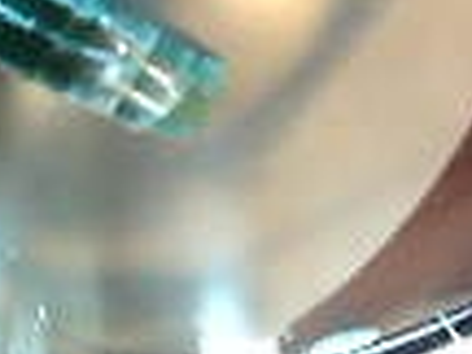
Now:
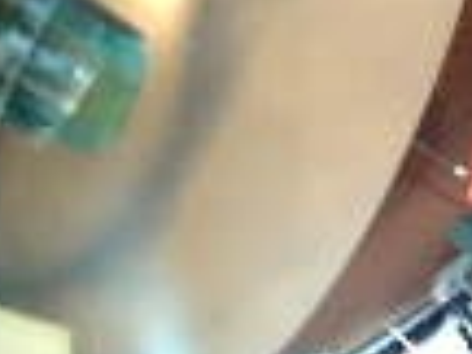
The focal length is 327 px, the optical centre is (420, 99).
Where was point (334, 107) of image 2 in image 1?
[406, 73]
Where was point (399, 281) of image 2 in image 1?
[458, 271]
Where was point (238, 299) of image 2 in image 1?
[298, 238]
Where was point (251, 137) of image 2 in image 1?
[330, 90]
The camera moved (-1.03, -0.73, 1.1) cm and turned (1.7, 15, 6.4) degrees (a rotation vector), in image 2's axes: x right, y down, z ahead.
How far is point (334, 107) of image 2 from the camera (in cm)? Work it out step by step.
In image 1: (406, 73)
Lens distortion: small
Without the rotation = (406, 73) rotated by (-1.7, -15, -6.4) degrees = (315, 89)
Disparity in x = 315 - 334 = -19 px
Pixels from centre = 315 - 420 = -105 px
Depth = (focal length * move right - pixels from centre * move ahead) / disparity = (327 * (-1.03) - (-105) * 1.1) / (-19) = (-336.81 - (-115.5)) / (-19) = -221.31 / (-19) = 11.6 cm
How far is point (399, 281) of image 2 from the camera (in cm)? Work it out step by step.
In image 1: (458, 271)
Lens distortion: too large to triangulate
Depth by eye: about 235.1 cm
